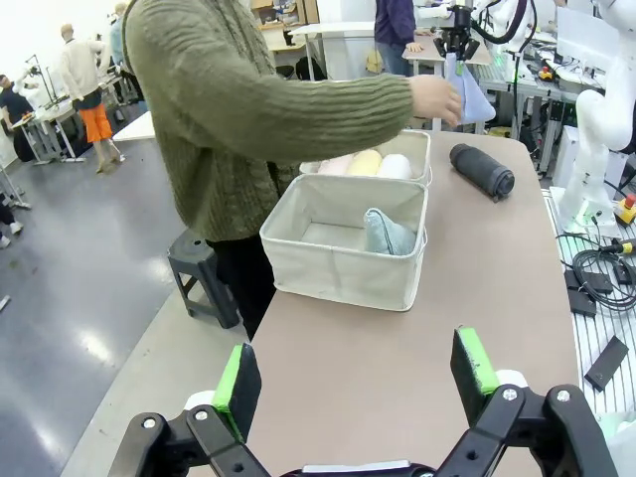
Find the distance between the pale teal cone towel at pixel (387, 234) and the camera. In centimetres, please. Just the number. 56.9
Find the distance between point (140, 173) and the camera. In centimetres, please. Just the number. 317.3
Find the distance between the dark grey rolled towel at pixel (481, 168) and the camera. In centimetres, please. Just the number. 84.1
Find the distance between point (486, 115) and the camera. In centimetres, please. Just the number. 84.8
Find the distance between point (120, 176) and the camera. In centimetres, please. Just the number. 320.6
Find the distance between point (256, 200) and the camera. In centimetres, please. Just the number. 78.8
